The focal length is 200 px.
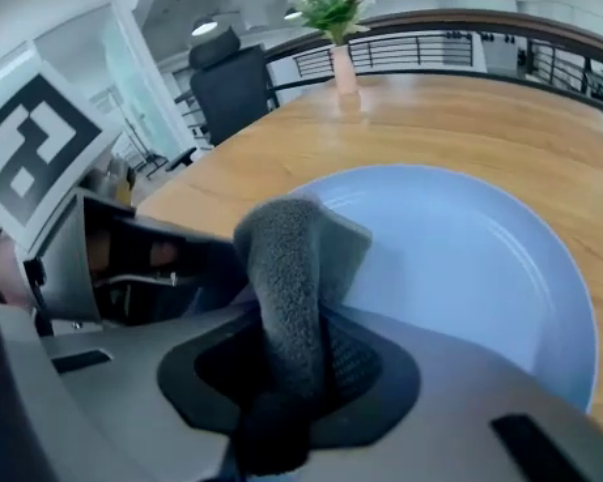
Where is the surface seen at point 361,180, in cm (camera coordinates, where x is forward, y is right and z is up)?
(17.2, 5.6, 5.4)

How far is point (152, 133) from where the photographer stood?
7.886ft

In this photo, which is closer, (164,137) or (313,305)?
(313,305)

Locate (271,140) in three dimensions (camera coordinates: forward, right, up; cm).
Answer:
(34.8, -5.9, 19.5)

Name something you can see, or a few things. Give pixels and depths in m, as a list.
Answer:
- plate [474, 264]: 0.117 m
- cloth [292, 259]: 0.095 m

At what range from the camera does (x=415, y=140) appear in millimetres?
232

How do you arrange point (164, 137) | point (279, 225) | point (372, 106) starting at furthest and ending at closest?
point (164, 137) > point (372, 106) > point (279, 225)

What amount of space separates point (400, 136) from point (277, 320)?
11.49 inches

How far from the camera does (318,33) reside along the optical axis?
58.8cm

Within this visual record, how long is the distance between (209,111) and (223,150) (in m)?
0.88

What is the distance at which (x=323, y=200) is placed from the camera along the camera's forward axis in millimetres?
178

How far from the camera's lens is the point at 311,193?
0.581ft

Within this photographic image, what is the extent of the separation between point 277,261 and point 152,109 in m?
2.93

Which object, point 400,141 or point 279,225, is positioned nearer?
point 279,225

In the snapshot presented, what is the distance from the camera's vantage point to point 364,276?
14.1cm

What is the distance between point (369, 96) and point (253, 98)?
752 mm

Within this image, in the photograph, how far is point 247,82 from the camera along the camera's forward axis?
2.627ft

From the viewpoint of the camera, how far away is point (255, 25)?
274.5cm
